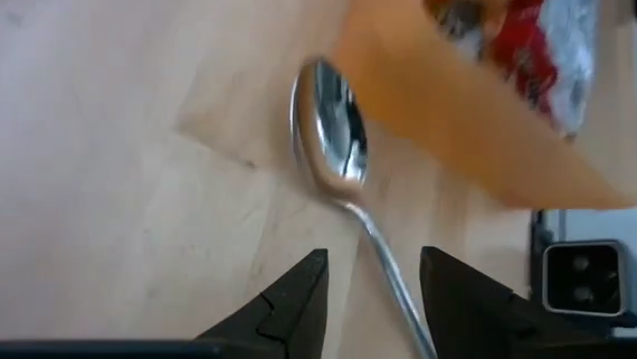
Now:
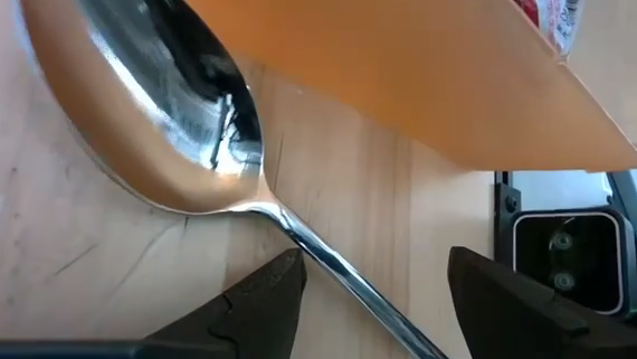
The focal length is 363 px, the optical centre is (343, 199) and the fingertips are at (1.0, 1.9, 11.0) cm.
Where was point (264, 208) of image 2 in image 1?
[358, 212]
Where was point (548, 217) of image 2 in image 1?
[569, 246]
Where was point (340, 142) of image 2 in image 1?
[422, 179]
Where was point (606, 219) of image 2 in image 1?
[610, 248]
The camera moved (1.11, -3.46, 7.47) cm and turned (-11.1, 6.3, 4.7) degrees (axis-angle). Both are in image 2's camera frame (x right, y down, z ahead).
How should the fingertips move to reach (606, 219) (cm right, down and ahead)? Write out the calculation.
Match in image 1: (610, 248)
Lens distortion: small
Corrected for the turn = (610, 248) rotated by (11.1, -6.3, -4.7) degrees = (553, 158)
Disparity in y = 158 - 219 = -61 px
Pixels from centre = 158 - 199 = -41 px
Depth = (focal length * move down - pixels from centre * move ahead) / disparity = (363 * (-3.46) - (-41) * 7.47) / (-61) = (-1255.98 - (-306.27)) / (-61) = -949.71 / (-61) = 15.6 cm
Right of the camera ~ 11.5 cm
Down from the camera ~ 0.9 cm
From the fingertips = (right, down, depth) - fingertips = (11.5, 0.9, 15.6) - (1.0, 1.9, 11.0) = (10.5, -1.0, 4.6) cm
Between the fingers? no
